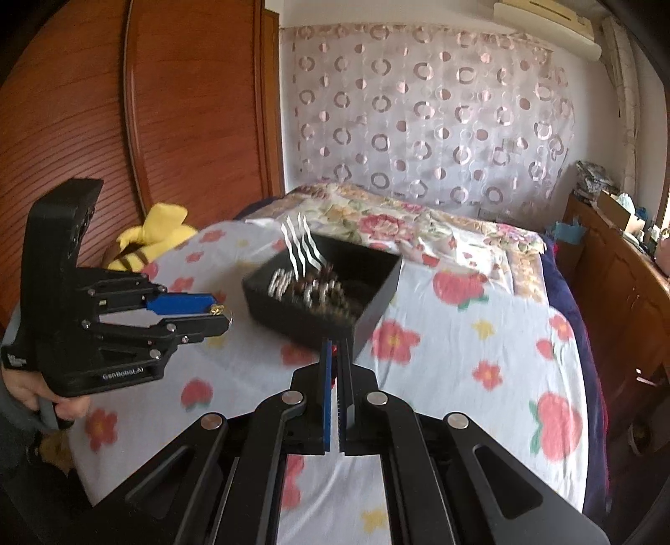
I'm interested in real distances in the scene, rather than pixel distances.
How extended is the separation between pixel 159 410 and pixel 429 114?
2.033m

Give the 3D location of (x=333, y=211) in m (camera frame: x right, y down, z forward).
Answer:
(-0.001, -0.326, 1.147)

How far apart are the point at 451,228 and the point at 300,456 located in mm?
1127

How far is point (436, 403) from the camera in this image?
194 millimetres

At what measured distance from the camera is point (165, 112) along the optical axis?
2.017 feet

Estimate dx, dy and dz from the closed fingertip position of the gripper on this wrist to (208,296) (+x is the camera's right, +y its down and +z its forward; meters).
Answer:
(-0.104, -0.026, 0.064)

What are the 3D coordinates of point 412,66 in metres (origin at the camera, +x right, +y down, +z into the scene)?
(0.560, -1.536, 1.291)

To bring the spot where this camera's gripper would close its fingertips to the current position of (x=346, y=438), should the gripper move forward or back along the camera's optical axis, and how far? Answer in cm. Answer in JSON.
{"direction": "back", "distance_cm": 6.4}

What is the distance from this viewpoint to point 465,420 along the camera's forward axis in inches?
2.46

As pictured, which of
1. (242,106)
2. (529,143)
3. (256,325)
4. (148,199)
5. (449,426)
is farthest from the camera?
(529,143)

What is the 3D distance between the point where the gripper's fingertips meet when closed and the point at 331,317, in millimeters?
75

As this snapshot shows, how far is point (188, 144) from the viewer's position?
2.531 ft

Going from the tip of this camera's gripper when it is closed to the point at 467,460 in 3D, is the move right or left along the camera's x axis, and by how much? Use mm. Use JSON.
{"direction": "right", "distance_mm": 33}

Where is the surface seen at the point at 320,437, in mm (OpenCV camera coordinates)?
(-4, 45, 65)

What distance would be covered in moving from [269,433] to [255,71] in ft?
4.557

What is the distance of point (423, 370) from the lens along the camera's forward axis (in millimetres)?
222

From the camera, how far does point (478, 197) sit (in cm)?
166.5

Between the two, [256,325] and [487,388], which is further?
[256,325]

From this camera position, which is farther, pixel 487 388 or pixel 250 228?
pixel 250 228

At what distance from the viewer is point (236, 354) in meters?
0.240

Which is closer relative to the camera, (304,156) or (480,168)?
(480,168)

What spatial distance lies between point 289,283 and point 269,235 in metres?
0.180

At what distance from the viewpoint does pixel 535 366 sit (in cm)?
20.8

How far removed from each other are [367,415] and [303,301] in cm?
21.0

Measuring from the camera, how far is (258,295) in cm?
23.9

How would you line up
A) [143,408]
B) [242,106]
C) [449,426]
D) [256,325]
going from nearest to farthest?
[449,426], [143,408], [256,325], [242,106]

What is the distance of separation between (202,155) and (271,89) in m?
1.285
